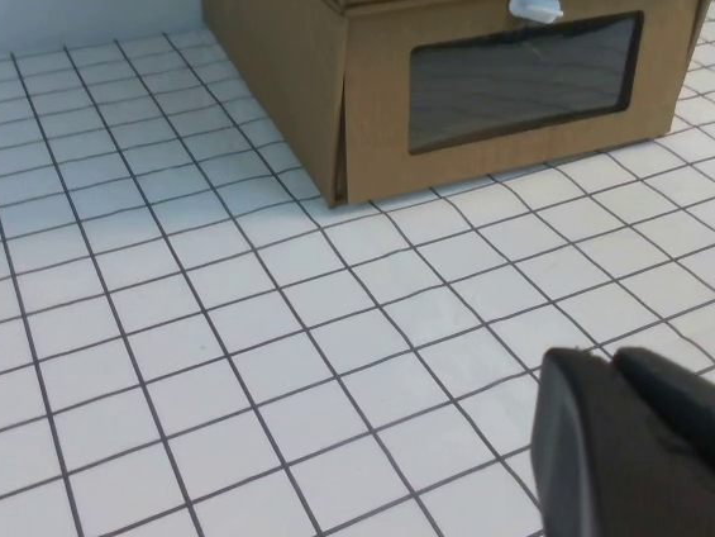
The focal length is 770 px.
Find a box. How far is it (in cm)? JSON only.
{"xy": [344, 80], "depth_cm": 45.7}
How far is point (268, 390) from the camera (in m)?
0.40
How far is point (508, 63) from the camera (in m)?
0.50
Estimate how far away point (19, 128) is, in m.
0.59
